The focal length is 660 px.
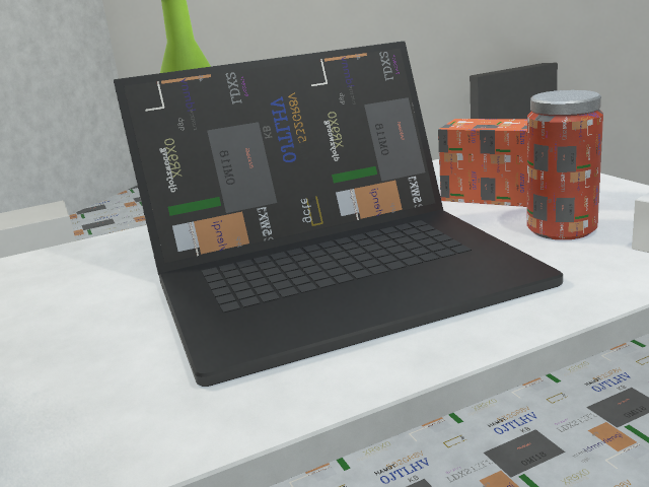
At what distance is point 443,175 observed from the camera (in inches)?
34.23

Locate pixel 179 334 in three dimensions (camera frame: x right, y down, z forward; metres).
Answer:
(-0.127, 0.079, 0.586)

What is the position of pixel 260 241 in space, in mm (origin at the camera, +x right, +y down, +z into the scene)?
(-72, -2, 750)

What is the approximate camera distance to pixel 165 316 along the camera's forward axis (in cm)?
64.6

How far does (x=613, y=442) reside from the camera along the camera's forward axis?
1650mm

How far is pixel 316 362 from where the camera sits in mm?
537

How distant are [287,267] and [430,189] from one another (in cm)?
22.6

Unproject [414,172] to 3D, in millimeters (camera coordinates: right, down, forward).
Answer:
(110, -86, 809)

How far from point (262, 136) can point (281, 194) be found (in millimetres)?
69

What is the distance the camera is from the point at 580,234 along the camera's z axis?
71.0cm

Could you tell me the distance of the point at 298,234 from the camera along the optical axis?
764mm

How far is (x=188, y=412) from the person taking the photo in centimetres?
49.1

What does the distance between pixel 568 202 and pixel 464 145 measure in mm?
183

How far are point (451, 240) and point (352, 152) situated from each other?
0.165 meters

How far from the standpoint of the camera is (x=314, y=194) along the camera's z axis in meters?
0.772

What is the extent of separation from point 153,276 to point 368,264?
0.243 m

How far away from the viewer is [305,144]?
773 millimetres

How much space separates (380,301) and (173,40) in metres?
0.410
